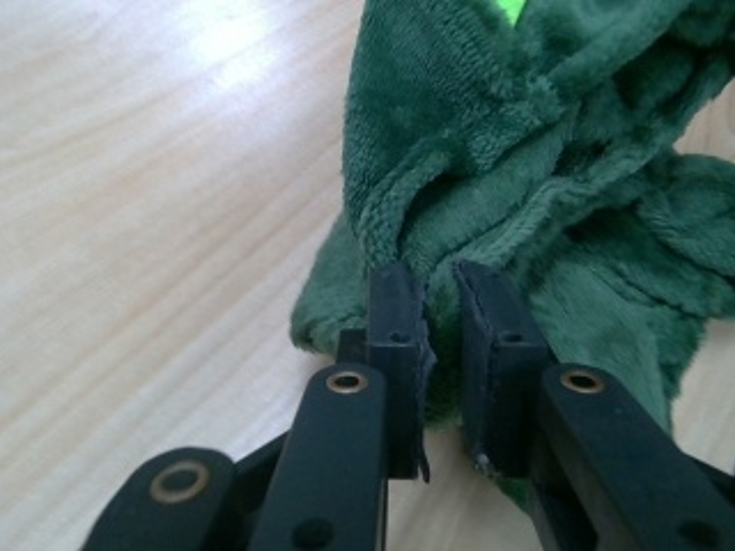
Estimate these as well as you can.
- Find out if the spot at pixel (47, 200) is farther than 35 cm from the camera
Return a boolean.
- false
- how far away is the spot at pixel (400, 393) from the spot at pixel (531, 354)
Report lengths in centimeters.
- ~2.1 cm
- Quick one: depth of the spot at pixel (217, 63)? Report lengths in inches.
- The spot at pixel (217, 63) sits about 9.3 in away.
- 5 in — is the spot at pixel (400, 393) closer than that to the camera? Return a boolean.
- true
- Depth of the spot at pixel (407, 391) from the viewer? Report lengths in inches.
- I'd say 3.0 in.
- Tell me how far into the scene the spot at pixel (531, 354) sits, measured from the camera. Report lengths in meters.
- Approximately 0.073 m.
